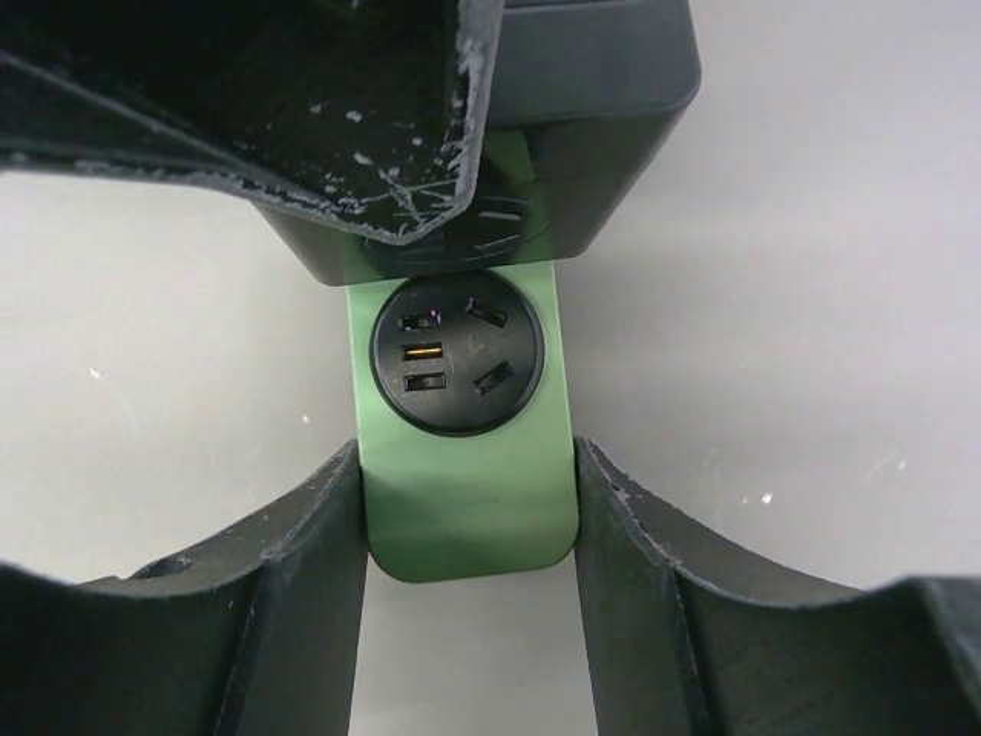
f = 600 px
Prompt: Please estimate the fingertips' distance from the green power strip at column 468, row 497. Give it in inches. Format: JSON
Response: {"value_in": 1}

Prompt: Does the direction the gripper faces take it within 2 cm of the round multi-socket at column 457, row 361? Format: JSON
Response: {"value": false}

